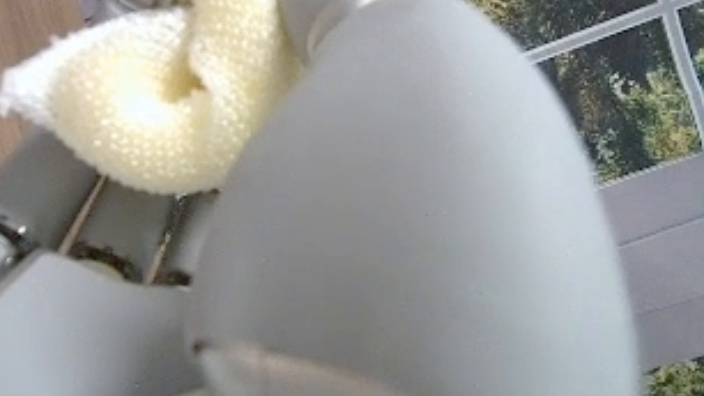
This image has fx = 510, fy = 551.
Operator: How far does the camera sit from the surface at 24,37 (millimeters)? No need to be exact. Spell it out.
Robot: three hundred twenty-two millimetres
Operator: How far does the camera sit from the surface at 666,325 (millimeters)? No need to be exact. Spell it out.
Robot: four hundred ninety-nine millimetres
Operator: How far does the camera sit from the surface at 603,187 (millimeters)? No need to be exact. Spell it out.
Robot: four hundred eighty-three millimetres
Operator: How far does the camera sit from the surface at 72,26 (millimeters)? No need to be exact. Spell it out.
Robot: four hundred nine millimetres
Operator: How far does the camera sit from the surface at 638,231 (millimeters)? No need to be exact. Spell it out.
Robot: four hundred eighty-nine millimetres
